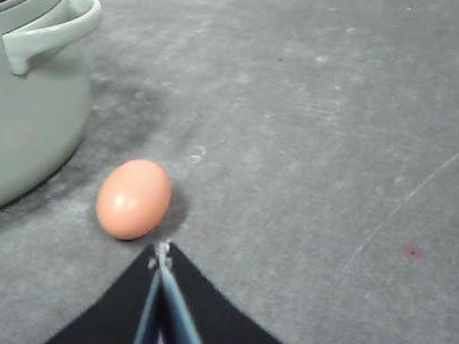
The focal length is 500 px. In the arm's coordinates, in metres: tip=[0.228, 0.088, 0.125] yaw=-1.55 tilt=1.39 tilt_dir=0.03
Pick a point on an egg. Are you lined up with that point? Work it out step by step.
Egg: at (133, 198)
Spot straight below the gripper: below the picture
Gap right in the picture ≈ -0.018 m
Gap up in the picture ≈ 0.136 m
Picture right, in the arm's axes = (cos(yaw), sin(yaw)) = (cos(-1.55), sin(-1.55)) = (0.021, -1.000)
Picture up, in the arm's axes = (-sin(yaw), cos(yaw)) = (1.000, 0.021)
Move = gap right · picture right + gap up · picture up = -0.018 · (0.021, -1.000) + 0.136 · (1.000, 0.021) = (0.136, 0.021) m
New position = tip + move = (0.228, 0.088) + (0.136, 0.021) = (0.364, 0.109) m
Distance to move = √(0.136² + 0.021²) = 0.138 m
Lined up (within 0.02 m)? 0.138 ≥ 0.02, so no
